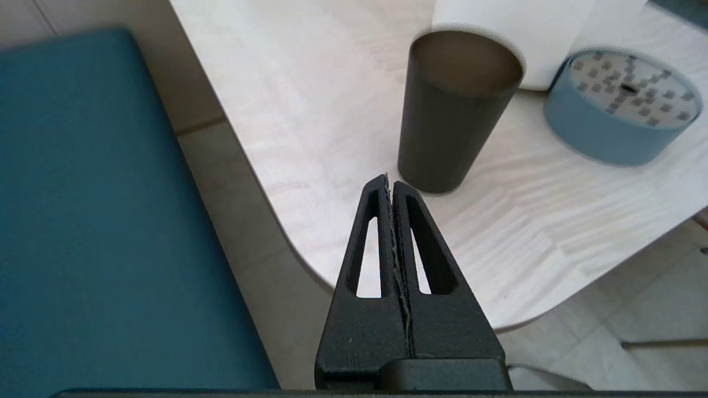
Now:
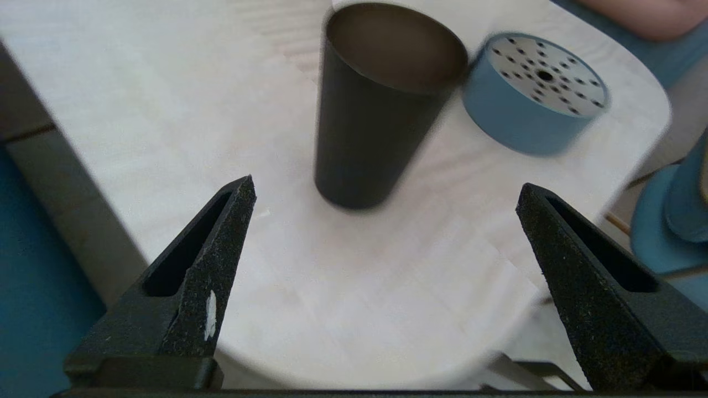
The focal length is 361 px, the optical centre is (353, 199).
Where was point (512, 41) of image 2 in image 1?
[596, 58]
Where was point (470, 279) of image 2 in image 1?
[520, 259]
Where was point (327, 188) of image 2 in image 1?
[406, 173]
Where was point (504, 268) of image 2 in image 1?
[555, 256]
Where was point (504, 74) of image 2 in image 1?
[580, 88]
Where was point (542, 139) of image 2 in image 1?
[616, 148]
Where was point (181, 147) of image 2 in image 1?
[302, 135]
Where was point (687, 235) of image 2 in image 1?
out of view
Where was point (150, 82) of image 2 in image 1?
[284, 88]
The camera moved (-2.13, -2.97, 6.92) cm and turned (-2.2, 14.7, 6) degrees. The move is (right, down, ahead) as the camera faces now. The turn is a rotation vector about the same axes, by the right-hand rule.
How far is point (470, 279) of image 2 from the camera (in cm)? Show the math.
Same point in image 1: (520, 259)
Lens distortion: small
With the camera's turn undone = (520, 259) rotated by (2.2, -14.7, -6) degrees = (421, 229)
Parallax in y = 229 - 279 = -50 px
Pixels from centre = 229 - 199 = 30 px
Depth = (focal length * move down - pixels from centre * move ahead) / parallax = (361 * (-2.97) - 30 * 6.92) / (-50) = (-1072.17 - 207.6) / (-50) = -1279.77 / (-50) = 25.6 cm
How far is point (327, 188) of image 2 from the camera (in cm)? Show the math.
Same point in image 1: (406, 173)
Lens distortion: small
With the camera's turn undone = (406, 173) rotated by (2.2, -14.7, -6) degrees = (309, 159)
Parallax in y = 159 - 188 = -29 px
Pixels from centre = 159 - 199 = -40 px
Depth = (focal length * move down - pixels from centre * move ahead) / parallax = (361 * (-2.97) - (-40) * 6.92) / (-29) = (-1072.17 - (-276.8)) / (-29) = -795.37 / (-29) = 27.4 cm
